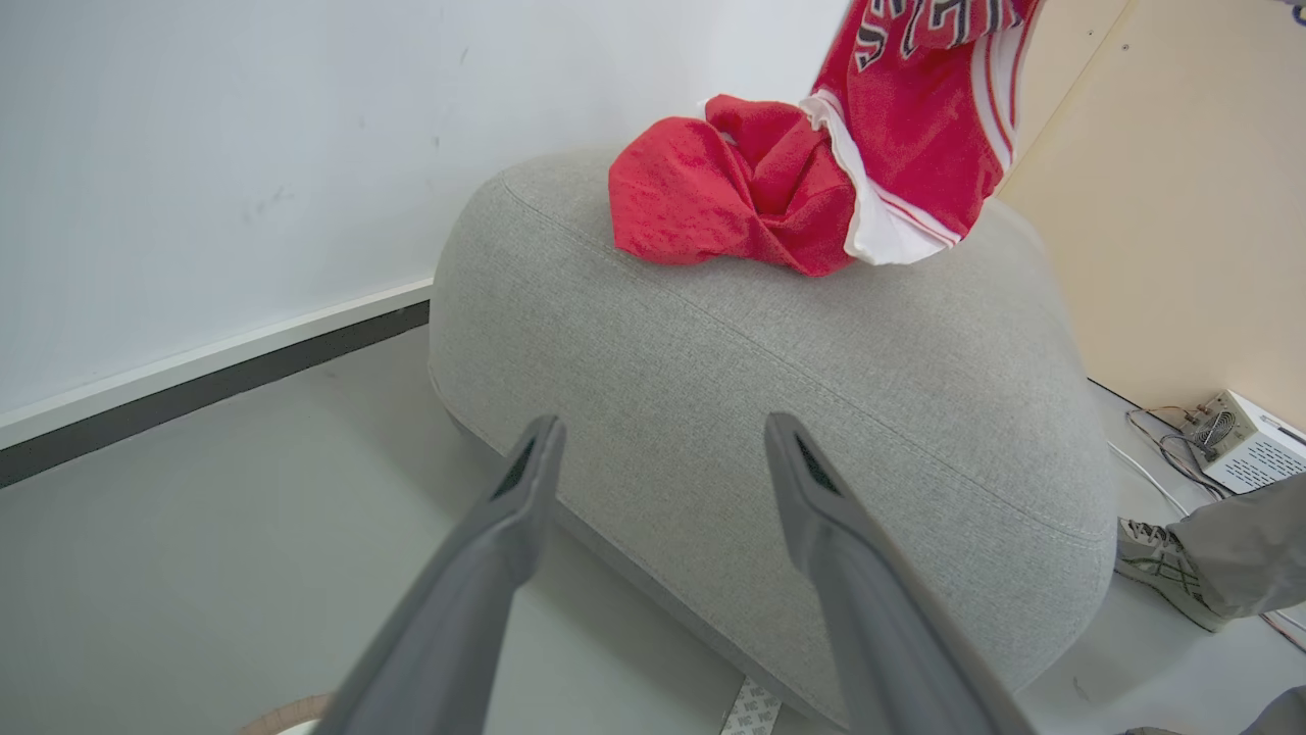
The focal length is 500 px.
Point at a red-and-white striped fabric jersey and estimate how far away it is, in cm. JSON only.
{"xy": [918, 132], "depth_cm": 30.7}
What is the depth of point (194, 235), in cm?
42.7
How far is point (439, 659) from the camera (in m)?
0.061
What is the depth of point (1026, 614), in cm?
28.8
